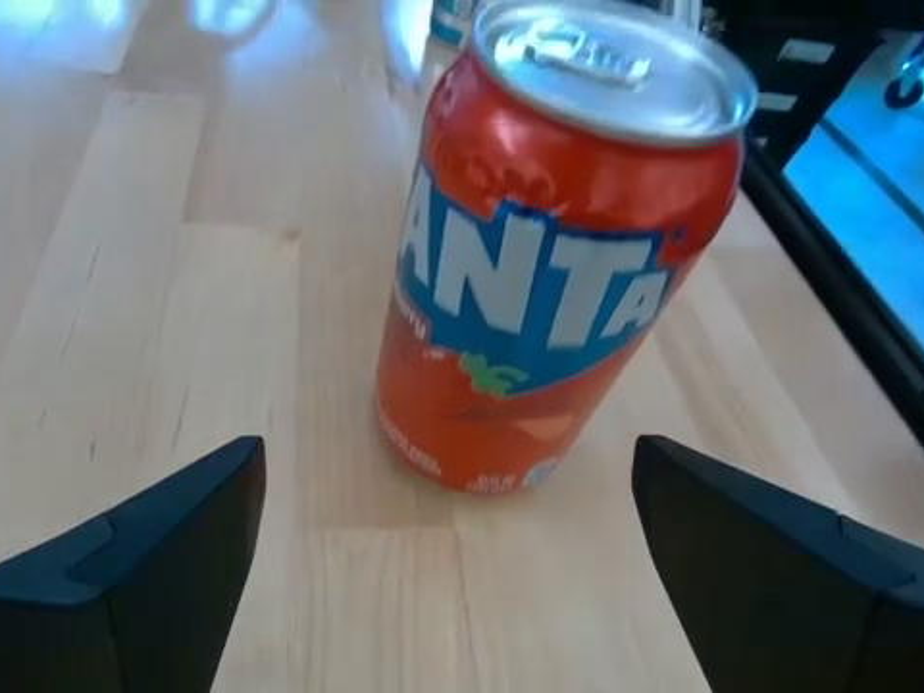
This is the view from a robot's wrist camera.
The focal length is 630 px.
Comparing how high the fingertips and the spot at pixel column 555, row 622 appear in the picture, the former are higher.
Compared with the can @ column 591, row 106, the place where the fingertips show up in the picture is lower.
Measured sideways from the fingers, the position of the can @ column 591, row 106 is 1 inch to the right.
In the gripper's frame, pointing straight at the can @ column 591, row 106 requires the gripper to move up.
